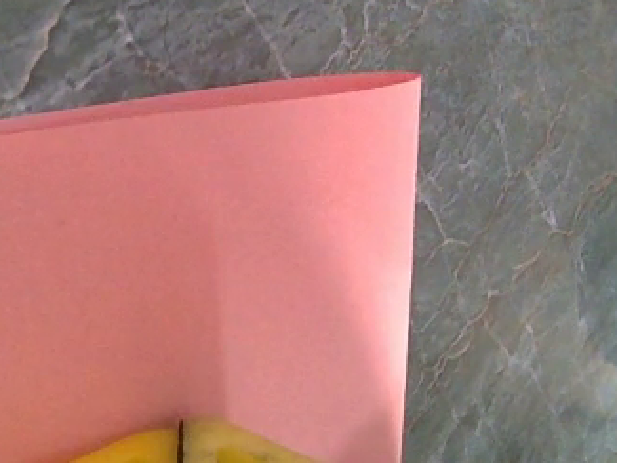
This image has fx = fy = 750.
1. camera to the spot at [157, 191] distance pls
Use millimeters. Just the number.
83
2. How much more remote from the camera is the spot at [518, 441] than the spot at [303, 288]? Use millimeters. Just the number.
64
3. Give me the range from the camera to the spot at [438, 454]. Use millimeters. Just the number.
144
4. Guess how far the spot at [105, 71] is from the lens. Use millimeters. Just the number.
79
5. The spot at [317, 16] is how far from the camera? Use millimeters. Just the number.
103
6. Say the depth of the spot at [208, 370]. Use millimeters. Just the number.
93
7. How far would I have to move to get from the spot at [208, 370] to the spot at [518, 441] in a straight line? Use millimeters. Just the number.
96
